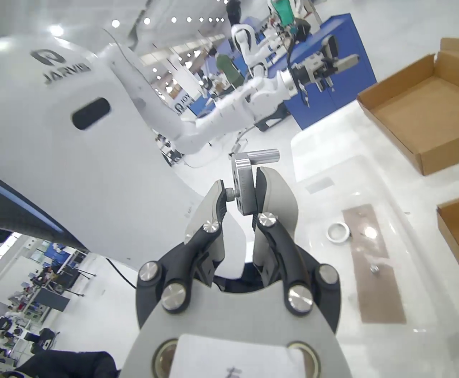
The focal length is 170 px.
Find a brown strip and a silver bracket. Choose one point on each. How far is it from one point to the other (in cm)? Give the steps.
Brown strip: at (380, 301), depth ≈ 25.9 cm
Silver bracket: at (242, 161), depth ≈ 12.5 cm
Offset across the image ≈ 30.7 cm
Depth offset = 25.9 − 12.5 = 13.4 cm
Total distance = √(offset across the image² + depth offset²) = √(30.7² + 13.4²) = 33.5 cm
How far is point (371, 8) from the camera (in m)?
3.111
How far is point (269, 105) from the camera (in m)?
0.500
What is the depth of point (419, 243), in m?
0.270
